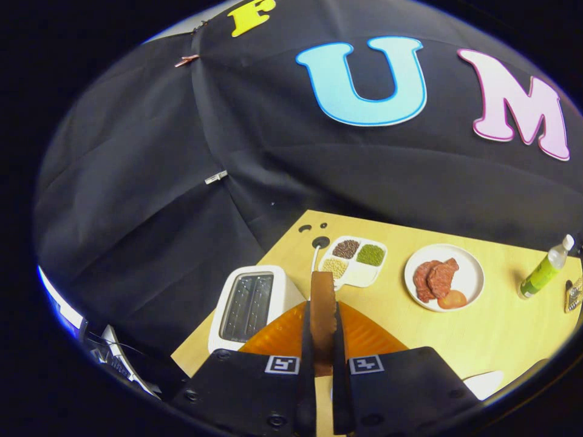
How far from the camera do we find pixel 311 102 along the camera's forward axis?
0.481 metres

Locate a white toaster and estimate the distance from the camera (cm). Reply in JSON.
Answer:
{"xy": [254, 303], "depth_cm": 29.4}

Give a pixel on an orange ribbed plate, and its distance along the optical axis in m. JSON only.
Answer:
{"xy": [274, 337], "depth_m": 0.090}

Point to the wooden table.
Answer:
[496,334]

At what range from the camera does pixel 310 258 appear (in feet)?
1.829

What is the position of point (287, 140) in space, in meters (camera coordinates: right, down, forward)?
(-0.023, -0.305, 0.635)

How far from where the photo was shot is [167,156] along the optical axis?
64.4 cm

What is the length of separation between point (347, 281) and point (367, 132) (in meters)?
0.444

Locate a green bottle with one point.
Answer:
[543,270]

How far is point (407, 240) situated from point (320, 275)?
48.0cm

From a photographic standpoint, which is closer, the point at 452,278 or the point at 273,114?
the point at 452,278

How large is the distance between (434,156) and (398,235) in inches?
11.29

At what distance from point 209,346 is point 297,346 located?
25.0cm

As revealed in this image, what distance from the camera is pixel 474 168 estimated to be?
32.7 centimetres

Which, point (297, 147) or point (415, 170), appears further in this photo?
point (297, 147)

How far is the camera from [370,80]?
0.343 metres

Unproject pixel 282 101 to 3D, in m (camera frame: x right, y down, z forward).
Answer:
(-0.046, -0.421, 0.523)

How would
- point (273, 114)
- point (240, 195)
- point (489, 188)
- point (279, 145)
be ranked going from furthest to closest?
point (240, 195), point (279, 145), point (273, 114), point (489, 188)

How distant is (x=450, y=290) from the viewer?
0.310 meters

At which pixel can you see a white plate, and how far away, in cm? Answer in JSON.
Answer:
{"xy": [445, 278], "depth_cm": 32.4}

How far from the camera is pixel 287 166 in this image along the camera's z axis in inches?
28.57

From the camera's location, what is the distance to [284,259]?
588mm
